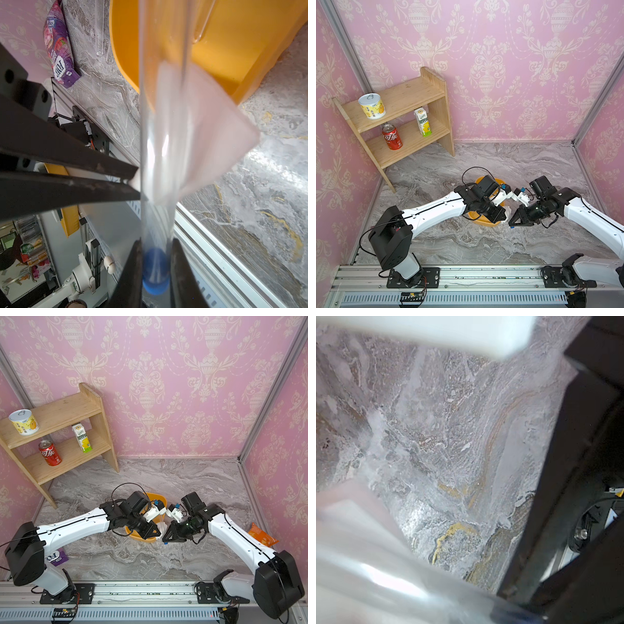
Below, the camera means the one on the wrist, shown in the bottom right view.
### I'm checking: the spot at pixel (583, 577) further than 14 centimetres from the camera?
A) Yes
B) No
B

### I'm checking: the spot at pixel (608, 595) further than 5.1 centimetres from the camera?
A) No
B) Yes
B

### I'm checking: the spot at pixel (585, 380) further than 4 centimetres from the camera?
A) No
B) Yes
B

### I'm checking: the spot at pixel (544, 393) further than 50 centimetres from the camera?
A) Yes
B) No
B

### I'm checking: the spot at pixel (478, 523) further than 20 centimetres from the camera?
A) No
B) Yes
B

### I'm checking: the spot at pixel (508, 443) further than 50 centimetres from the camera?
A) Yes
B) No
B

